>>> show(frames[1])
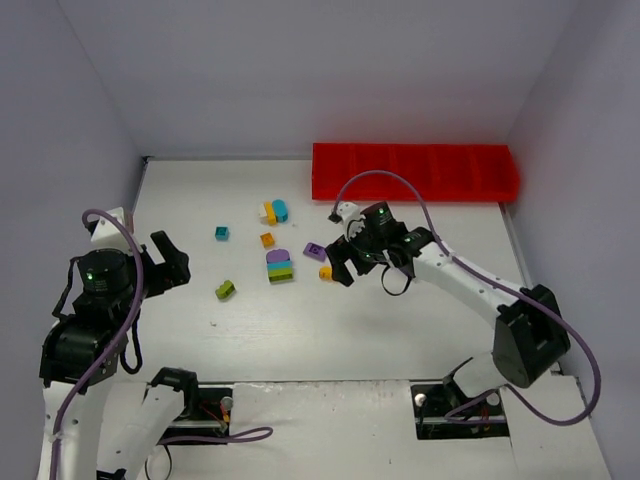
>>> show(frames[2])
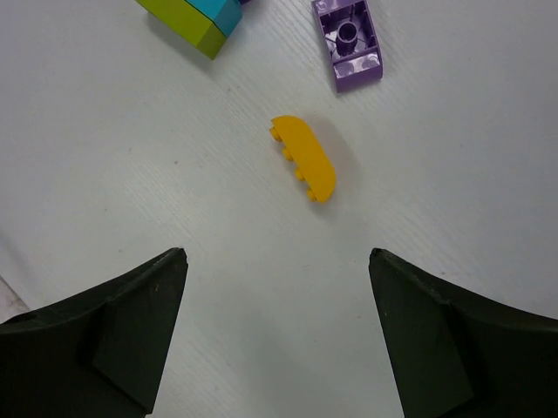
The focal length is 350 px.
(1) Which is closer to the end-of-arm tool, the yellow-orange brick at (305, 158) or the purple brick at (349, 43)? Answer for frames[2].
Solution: It's the yellow-orange brick.
